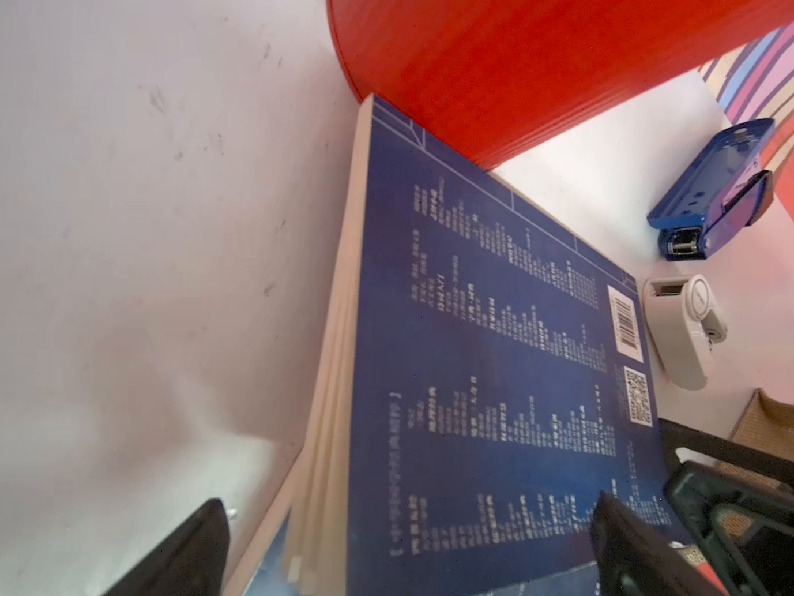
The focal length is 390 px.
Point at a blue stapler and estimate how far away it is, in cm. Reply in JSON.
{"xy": [714, 195], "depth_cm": 25.1}
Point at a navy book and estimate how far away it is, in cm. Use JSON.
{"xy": [481, 349], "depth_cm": 12.5}
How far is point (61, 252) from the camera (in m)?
0.099
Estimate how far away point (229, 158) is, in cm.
12.2
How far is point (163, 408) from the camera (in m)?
0.109
